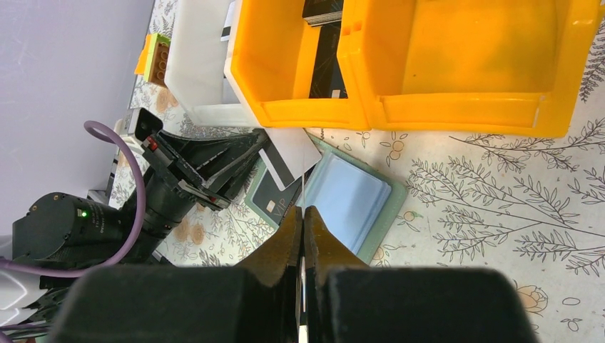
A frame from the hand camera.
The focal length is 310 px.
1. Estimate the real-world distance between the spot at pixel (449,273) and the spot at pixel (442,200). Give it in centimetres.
21.9 centimeters
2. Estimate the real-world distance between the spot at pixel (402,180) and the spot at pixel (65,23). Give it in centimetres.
66.5 centimeters
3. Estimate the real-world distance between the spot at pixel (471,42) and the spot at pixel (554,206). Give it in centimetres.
13.0 centimeters
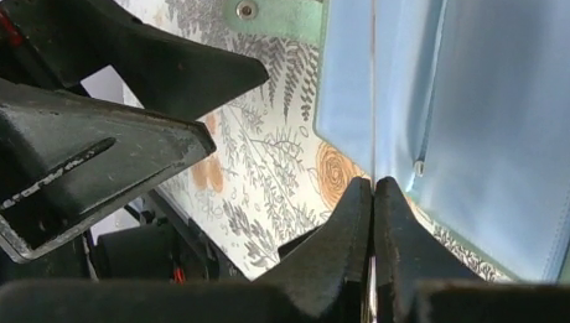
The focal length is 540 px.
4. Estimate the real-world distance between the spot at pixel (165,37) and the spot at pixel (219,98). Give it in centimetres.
4.3 centimeters
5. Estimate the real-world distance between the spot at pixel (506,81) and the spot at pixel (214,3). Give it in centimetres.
25.6 centimeters
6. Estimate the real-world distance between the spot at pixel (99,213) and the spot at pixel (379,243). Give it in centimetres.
15.8 centimeters
